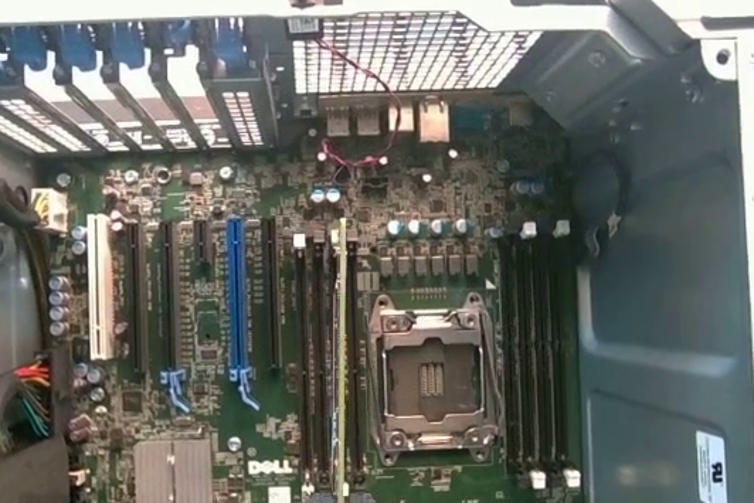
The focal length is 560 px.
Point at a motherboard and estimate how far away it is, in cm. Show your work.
Location: (296, 325)
Edges: (75, 365), (574, 345)
Size in pixels = sqrt((574 - 75)^2 + (365 - 345)^2) = 499 px
True size: about 30.3 cm
Depth = focal length * true size / size in pixels = 560 * 30.3 / 499 = 34.0 cm
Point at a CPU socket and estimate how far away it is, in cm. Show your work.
Location: (435, 398)
Edges: (432, 311), (436, 449)
Size in pixels = sqrt((436 - 432)^2 + (449 - 311)^2) = 138 px
True size: about 8.4 cm
Depth = focal length * true size / size in pixels = 560 * 8.4 / 138 = 34.1 cm
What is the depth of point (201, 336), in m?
0.341
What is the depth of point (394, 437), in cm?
33.5
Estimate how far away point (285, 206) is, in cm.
34.4
